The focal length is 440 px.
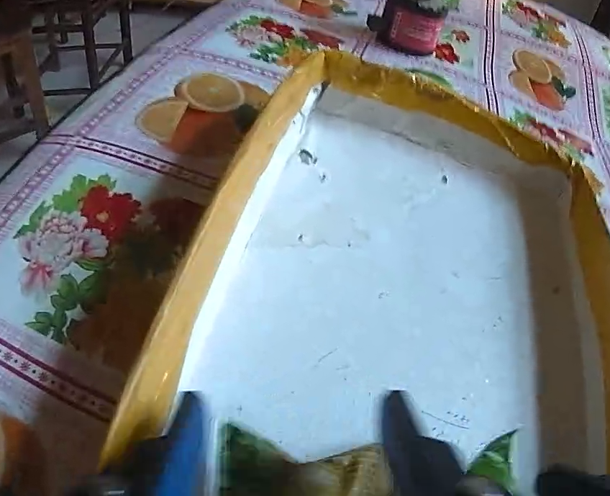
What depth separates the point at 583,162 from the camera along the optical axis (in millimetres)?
318

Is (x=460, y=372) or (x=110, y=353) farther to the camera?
(x=460, y=372)

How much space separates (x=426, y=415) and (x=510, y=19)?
1.584 ft

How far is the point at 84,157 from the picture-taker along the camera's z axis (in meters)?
0.214

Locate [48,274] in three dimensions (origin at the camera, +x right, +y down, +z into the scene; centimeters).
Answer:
(-11.0, 0.9, 16.7)

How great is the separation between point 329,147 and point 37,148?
0.562 ft

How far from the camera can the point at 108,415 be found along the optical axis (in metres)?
0.139

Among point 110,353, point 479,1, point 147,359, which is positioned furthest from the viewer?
point 479,1

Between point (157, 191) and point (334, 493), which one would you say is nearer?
point (334, 493)

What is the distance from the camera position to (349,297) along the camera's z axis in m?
0.190

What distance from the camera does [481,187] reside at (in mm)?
259

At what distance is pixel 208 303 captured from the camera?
6.65 inches

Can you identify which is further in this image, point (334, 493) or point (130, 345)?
point (130, 345)

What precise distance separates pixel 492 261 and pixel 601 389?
0.089 m

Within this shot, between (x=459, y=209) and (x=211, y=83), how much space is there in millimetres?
175

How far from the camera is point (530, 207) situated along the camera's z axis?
0.257 metres

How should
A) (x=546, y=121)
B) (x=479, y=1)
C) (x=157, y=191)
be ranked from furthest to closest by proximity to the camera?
(x=479, y=1)
(x=546, y=121)
(x=157, y=191)

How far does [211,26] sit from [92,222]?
230 mm

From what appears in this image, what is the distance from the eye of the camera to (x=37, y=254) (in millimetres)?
172

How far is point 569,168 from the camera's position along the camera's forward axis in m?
0.246

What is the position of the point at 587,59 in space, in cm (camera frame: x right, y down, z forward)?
(33.3, -23.1, 41.3)

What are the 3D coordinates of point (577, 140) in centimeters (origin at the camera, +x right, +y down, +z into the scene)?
(24.7, -10.4, 34.2)

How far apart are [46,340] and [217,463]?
83 mm
